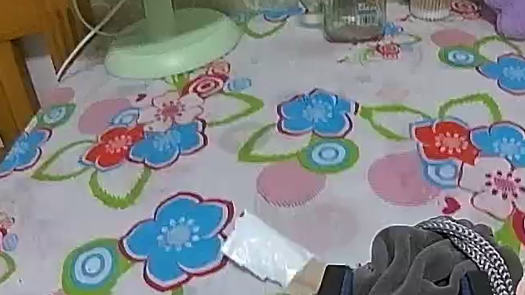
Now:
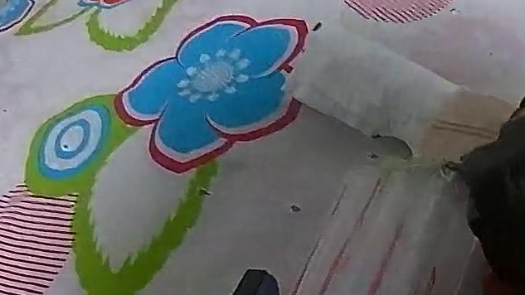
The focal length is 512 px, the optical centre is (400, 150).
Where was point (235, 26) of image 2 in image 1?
[190, 200]
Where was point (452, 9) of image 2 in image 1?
[320, 198]
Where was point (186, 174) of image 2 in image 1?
[166, 293]
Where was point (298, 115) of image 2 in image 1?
[227, 265]
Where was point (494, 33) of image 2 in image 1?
[342, 215]
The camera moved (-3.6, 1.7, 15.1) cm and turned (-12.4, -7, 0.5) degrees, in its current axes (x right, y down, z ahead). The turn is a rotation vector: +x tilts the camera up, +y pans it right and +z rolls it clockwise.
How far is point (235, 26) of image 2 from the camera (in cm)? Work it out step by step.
In image 1: (190, 200)
Lens distortion: too large to triangulate
Estimated depth: about 22.3 cm
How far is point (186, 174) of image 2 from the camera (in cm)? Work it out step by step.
In image 1: (166, 293)
Lens distortion: too large to triangulate
Estimated depth: about 16.4 cm
